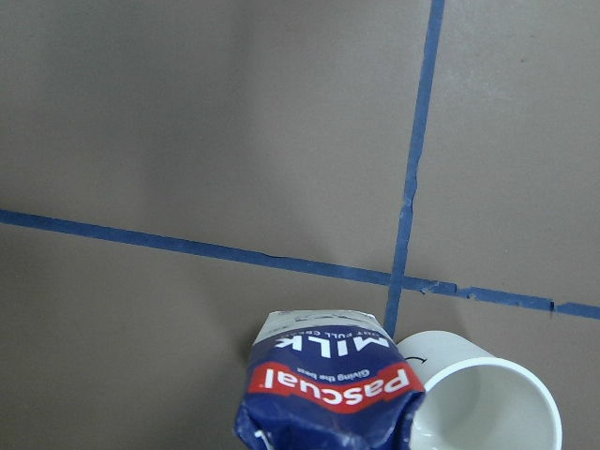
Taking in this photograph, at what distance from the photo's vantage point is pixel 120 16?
31.9 cm

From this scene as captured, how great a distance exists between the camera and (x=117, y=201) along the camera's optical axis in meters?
0.320

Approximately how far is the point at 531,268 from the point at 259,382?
0.256 m

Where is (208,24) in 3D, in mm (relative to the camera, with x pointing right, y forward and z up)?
(-68, 323, 150)

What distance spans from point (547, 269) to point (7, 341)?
411 mm

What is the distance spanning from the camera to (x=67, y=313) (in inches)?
12.52

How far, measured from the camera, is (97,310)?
0.319 m

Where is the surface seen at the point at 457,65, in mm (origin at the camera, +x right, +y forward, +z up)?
(122, 336, 125)

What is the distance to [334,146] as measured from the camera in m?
0.330

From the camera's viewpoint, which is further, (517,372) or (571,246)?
(571,246)

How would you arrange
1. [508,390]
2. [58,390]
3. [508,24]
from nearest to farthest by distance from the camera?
[508,390], [58,390], [508,24]

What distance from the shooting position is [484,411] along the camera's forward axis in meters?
0.308

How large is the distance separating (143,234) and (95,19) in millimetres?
162

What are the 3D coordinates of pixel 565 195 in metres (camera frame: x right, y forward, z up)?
(0.209, 0.343, 0.025)

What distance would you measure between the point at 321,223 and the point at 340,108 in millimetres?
89

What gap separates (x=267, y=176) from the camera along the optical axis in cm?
32.7

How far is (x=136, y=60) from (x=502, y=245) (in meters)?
0.310

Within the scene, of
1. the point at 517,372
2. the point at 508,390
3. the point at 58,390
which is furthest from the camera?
the point at 58,390

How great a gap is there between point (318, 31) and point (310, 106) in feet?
0.187

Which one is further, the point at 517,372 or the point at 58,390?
the point at 58,390

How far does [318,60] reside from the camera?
0.329 metres

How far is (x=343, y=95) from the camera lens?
33.0cm

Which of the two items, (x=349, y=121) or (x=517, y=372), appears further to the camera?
(x=349, y=121)
